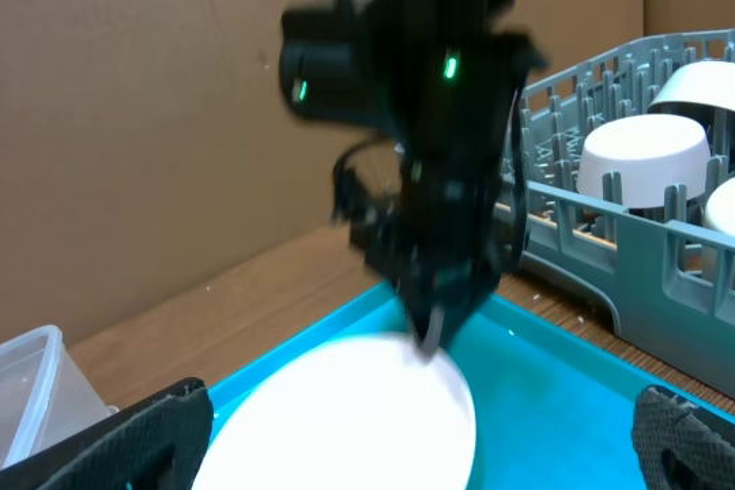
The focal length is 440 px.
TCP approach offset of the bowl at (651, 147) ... 11.6 inches.
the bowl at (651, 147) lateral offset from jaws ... Right by 7.4 inches.
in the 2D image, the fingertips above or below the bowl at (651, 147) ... Below.
